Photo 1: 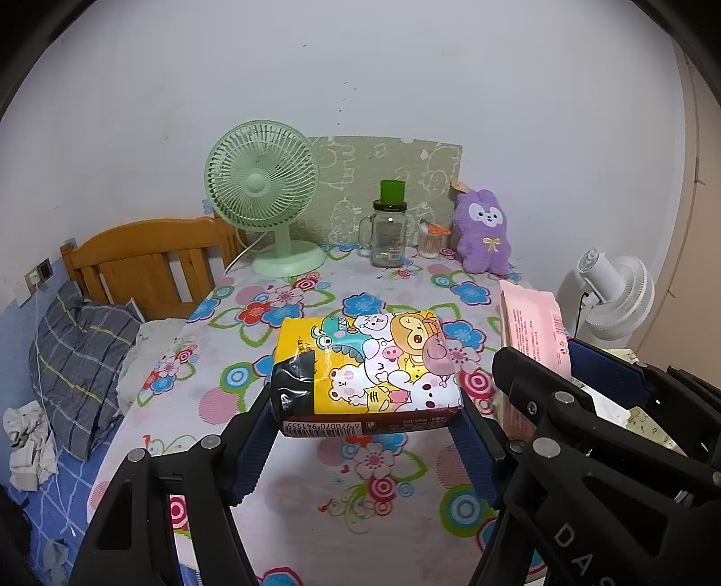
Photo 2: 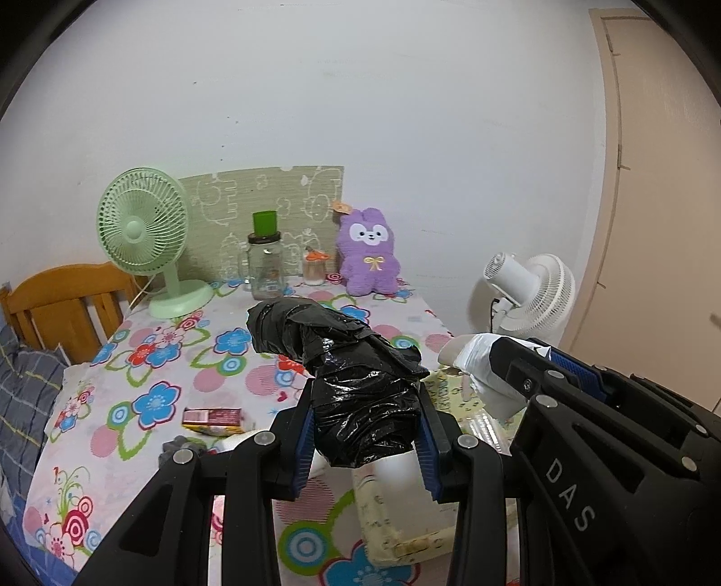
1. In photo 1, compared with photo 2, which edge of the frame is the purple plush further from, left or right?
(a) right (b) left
(b) left
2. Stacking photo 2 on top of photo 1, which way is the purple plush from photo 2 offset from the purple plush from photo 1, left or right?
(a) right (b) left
(b) left
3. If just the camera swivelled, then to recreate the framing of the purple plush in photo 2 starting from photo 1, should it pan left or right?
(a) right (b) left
(a) right
